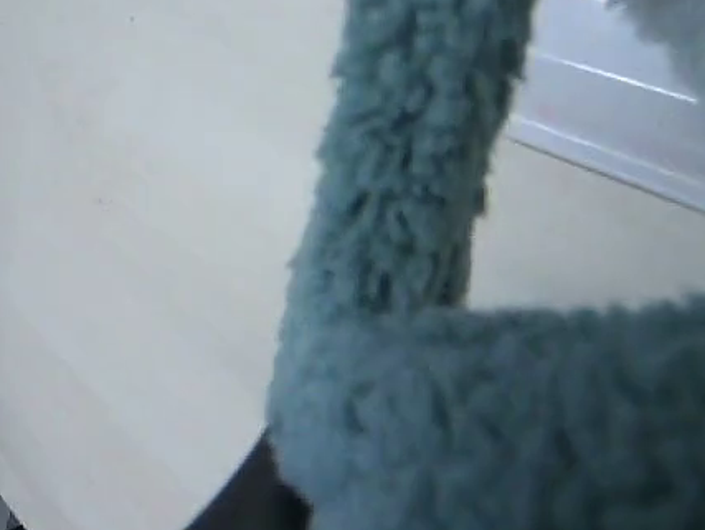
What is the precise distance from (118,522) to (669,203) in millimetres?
228

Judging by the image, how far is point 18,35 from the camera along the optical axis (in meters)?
0.34

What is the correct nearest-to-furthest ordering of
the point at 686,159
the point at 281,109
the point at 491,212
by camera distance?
the point at 686,159
the point at 491,212
the point at 281,109

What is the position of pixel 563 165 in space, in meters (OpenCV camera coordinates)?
(0.050, -0.024, 0.197)

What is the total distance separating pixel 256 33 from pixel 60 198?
12.2cm

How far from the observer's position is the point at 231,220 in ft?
0.87

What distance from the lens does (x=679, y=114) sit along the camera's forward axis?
0.18m

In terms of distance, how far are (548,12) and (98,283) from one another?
197 millimetres

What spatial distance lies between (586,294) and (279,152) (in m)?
0.10

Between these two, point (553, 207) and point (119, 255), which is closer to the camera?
point (553, 207)

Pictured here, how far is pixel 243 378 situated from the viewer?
0.26 m

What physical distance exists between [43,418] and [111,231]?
9.0 centimetres

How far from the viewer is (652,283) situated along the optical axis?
0.19 m

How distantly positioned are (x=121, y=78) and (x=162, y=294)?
83mm

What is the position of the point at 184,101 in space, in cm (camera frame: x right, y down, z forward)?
(-5.8, -5.7, 27.9)

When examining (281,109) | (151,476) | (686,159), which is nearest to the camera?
(686,159)

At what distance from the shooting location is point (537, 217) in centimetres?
20.2

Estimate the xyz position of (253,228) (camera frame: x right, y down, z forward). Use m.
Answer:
(-0.032, -0.012, 0.260)

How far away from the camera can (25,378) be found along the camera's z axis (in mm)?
343

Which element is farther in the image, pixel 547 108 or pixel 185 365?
pixel 185 365

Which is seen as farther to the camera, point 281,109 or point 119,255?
point 119,255

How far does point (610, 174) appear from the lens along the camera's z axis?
0.624 ft

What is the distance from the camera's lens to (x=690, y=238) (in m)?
0.18
